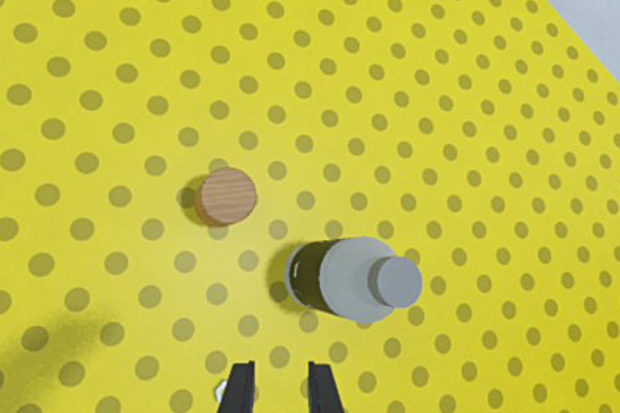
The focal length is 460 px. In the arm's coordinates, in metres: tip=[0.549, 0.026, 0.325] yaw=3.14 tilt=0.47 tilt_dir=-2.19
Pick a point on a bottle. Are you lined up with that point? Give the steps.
Bottle: at (352, 279)
Spot straight below the gripper: (191, 298)
Gap right in the image ≈ 0.089 m
Gap up in the image ≈ 0.020 m
Image right, in the arm's axes = (cos(yaw), sin(yaw)) = (cos(3.14), sin(3.14)) = (-1.000, 0.002)
Image up, in the arm's axes = (-sin(yaw), cos(yaw)) = (-0.002, -1.000)
Move = gap right × image right + gap up × image up = 0.089 × (-1.000, 0.002) + 0.020 × (-0.002, -1.000) = (-0.089, -0.020) m
Goal = tip + move = (0.549, 0.026) + (-0.089, -0.020) = (0.460, 0.006) m
Distance to move = √((-0.089)² + (-0.020)²) = 0.091 m
Lined up (within 0.02 m)? 0.091 ≥ 0.02, so no
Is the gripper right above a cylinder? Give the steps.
Cylinder: at (225, 197)
Spot straight below the gripper: (191, 298)
Gap right in the image ≈ 0.017 m
Gap up in the image ≈ 0.078 m
Image right, in the arm's axes = (cos(yaw), sin(yaw)) = (cos(3.14), sin(3.14)) = (-1.000, 0.002)
Image up, in the arm's axes = (-sin(yaw), cos(yaw)) = (-0.002, -1.000)
Move = gap right × image right + gap up × image up = 0.017 × (-1.000, 0.002) + 0.078 × (-0.002, -1.000) = (-0.017, -0.078) m
Goal = tip + move = (0.549, 0.026) + (-0.017, -0.078) = (0.532, -0.052) m
Distance to move = √((-0.017)² + (-0.078)²) = 0.080 m
Lined up (within 0.02 m)? 0.080 ≥ 0.02, so no
